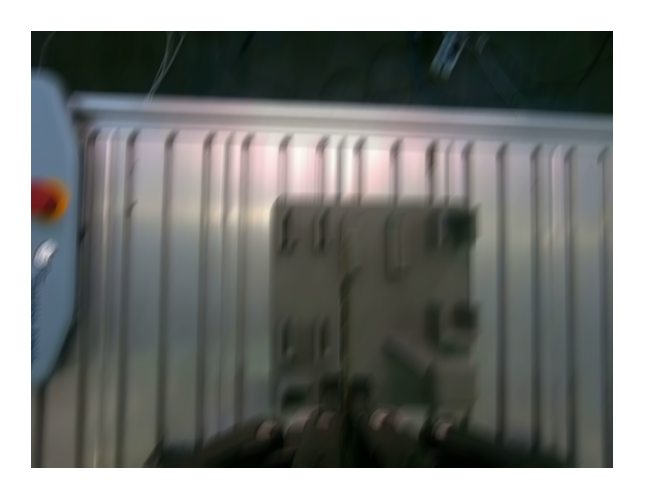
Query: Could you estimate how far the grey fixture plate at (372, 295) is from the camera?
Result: Around 0.373 metres.
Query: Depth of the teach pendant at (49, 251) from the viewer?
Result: Approximately 0.331 metres.
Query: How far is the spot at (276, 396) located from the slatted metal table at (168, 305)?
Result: My estimate is 0.144 metres.
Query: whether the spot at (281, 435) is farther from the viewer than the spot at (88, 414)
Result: no
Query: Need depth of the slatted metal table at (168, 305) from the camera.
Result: Maybe 0.369 metres.
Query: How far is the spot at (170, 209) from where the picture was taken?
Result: Estimated at 0.377 metres.
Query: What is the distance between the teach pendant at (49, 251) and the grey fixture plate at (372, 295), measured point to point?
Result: 0.312 metres or so.
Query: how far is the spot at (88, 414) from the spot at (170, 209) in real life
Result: Looks like 0.224 metres.
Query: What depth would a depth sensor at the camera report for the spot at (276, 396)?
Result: Depth: 0.364 metres.
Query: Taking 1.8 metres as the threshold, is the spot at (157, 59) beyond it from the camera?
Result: no
